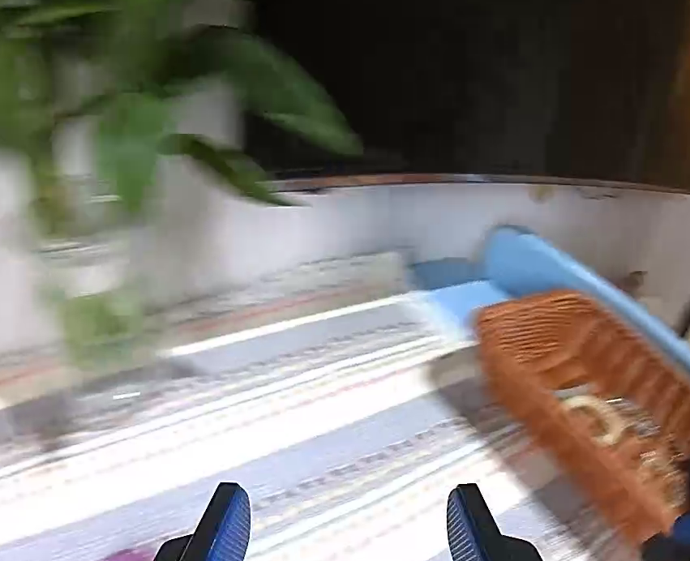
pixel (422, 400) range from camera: 0.411 m
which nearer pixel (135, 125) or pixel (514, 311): Pixel (135, 125)
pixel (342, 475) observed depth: 0.334 m
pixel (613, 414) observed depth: 0.382 m
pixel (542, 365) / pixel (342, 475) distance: 0.242 m
